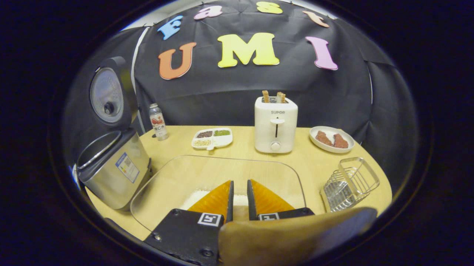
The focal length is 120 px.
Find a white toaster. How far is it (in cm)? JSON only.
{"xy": [275, 115], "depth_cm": 29.6}
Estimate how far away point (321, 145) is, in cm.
33.7
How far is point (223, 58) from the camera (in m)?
0.559
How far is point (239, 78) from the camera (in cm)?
59.8
